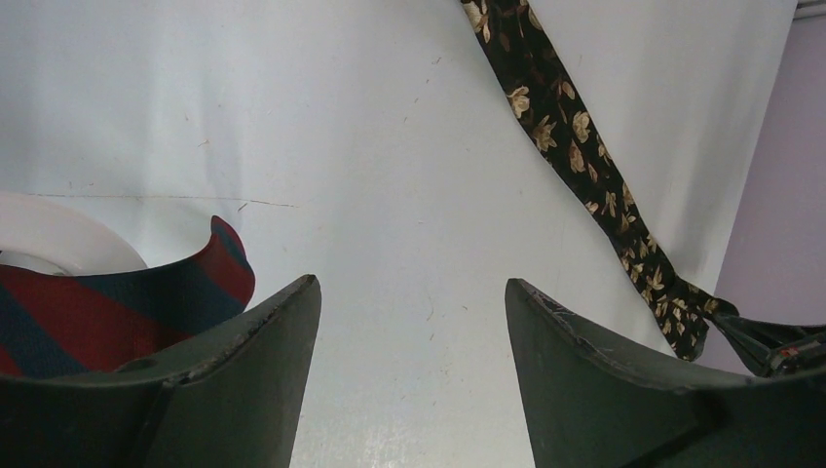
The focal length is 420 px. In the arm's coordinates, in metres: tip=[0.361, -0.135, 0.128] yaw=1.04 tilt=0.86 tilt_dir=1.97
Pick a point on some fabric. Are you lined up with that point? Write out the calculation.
Fabric: pixel (84, 324)
Where the gripper would land if it went straight down: (292, 225)
Offset right in the image: about -0.093 m
Offset up in the image: about 0.004 m
Image right, in the arm's axes = (cos(yaw), sin(yaw)) = (cos(1.04), sin(1.04)) = (0.506, 0.862)
Image up, in the arm's axes = (-sin(yaw), cos(yaw)) = (-0.862, 0.506)
Move = offset right * image right + offset up * image up = -0.093 * (0.506, 0.862) + 0.004 * (-0.862, 0.506) = (-0.051, -0.078) m
Goal = tip + move = (0.361, -0.135) + (-0.051, -0.078) = (0.310, -0.213) m
Distance to move = sqrt((-0.051)^2 + (-0.078)^2) = 0.093 m
Lined up (within 0.02 m)? 0.093 >= 0.02, so no
